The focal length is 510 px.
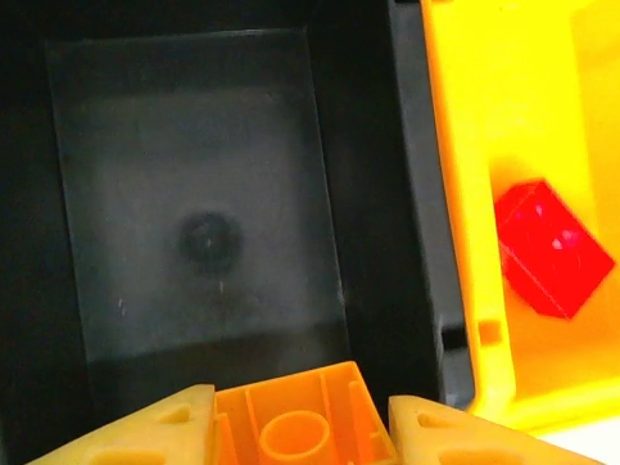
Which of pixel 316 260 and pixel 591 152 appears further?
pixel 591 152

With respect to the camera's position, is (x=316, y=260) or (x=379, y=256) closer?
(x=379, y=256)

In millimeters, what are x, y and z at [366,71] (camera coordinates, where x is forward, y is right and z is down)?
(146, 16, -47)

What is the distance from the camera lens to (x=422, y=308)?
0.438 ft

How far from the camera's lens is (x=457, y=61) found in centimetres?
13.0

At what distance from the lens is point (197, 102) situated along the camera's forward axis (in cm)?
19.1

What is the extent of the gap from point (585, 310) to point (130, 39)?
217 mm

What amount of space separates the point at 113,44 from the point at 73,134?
1.45 inches

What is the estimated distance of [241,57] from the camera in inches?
7.72

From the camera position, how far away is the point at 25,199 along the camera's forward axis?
0.140m

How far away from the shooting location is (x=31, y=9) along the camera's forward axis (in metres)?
0.158

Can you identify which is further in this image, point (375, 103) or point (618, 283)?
point (618, 283)

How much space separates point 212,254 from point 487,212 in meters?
0.103

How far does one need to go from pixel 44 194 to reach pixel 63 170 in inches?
1.01

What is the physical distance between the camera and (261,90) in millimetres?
197

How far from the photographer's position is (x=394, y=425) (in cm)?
7.8

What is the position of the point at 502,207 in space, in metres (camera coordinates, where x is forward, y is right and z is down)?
(0.204, 0.077, -0.010)
